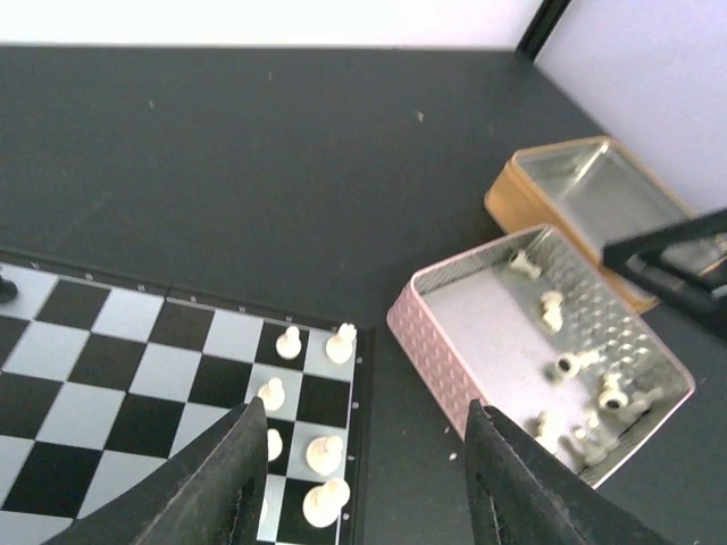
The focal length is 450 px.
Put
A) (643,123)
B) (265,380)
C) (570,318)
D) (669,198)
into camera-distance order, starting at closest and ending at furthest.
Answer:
(265,380) → (570,318) → (669,198) → (643,123)

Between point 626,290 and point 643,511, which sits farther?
point 626,290

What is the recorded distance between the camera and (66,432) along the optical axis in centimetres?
22.7

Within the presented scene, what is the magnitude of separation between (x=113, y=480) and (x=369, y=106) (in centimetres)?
43.6

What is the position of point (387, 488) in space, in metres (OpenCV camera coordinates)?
(0.014, 0.131, 0.272)

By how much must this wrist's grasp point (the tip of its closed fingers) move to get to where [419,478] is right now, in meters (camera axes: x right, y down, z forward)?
(0.034, 0.096, 0.185)

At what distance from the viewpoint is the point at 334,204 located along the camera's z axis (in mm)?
401

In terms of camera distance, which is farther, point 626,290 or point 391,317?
point 626,290

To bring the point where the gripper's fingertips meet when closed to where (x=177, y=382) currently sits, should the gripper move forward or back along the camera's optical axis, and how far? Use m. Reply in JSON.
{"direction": "forward", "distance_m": 0.162}

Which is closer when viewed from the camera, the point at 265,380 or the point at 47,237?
the point at 265,380

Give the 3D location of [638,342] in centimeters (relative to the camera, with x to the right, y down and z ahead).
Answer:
(22.2, 5.5, 35.8)

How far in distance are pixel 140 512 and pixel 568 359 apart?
34.8cm

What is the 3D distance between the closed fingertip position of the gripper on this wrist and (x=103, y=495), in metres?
0.19

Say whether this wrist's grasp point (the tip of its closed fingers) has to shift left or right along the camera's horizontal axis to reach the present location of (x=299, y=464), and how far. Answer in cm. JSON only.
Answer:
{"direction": "left", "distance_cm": 3.8}

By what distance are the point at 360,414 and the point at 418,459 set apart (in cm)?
5.0

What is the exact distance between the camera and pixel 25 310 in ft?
0.84

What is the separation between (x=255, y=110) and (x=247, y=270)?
0.651ft

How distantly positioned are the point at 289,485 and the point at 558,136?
55.8cm

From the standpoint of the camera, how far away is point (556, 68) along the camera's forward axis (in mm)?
749

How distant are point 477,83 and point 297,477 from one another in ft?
1.88

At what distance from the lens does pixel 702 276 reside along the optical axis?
0.25 metres

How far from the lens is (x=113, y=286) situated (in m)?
0.28

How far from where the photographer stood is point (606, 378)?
0.36 m

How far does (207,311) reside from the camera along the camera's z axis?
0.947 feet

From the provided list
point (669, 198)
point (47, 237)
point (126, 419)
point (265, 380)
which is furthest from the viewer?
point (669, 198)

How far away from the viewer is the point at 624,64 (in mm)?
661

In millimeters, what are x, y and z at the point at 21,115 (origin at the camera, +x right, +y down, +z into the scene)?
(-280, -130, 358)
